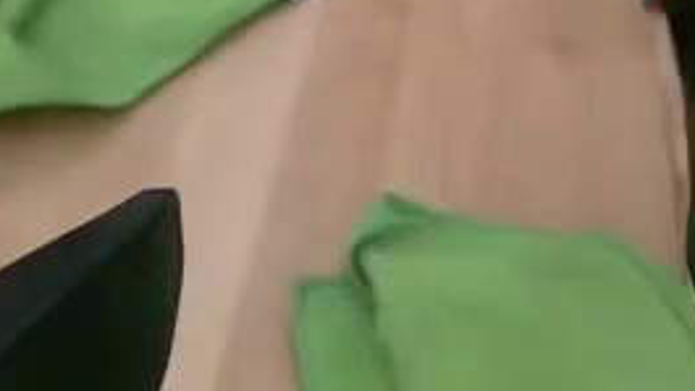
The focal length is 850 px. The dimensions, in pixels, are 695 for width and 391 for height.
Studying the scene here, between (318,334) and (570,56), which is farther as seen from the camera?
(570,56)

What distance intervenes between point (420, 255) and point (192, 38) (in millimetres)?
167

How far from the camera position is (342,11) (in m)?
0.462

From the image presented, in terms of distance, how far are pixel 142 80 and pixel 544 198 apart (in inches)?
7.90

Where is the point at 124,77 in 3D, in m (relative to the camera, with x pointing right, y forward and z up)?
(-0.107, 0.407, 0.057)

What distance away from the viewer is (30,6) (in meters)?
0.415

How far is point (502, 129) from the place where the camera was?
42.7 centimetres

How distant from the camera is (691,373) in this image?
0.336 m

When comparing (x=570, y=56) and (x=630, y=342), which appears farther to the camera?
(x=570, y=56)

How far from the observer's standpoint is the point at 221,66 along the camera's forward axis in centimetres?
42.7

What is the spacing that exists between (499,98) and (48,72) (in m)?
0.222

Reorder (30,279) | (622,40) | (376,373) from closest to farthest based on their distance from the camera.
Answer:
(30,279) < (376,373) < (622,40)

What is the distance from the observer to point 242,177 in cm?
39.0

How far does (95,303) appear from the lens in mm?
82

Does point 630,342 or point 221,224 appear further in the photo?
point 221,224

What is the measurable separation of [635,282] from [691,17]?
5.37 inches

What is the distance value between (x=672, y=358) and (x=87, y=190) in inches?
9.90

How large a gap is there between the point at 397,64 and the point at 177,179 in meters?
0.134

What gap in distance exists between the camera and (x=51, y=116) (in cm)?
39.5

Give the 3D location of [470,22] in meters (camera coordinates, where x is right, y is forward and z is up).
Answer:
(0.069, 0.469, 0.097)

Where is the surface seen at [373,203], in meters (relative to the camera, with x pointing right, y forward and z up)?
(0.012, 0.377, -0.003)

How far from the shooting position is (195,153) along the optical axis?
39.5 centimetres

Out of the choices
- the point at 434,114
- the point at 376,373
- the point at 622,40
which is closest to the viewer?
the point at 376,373
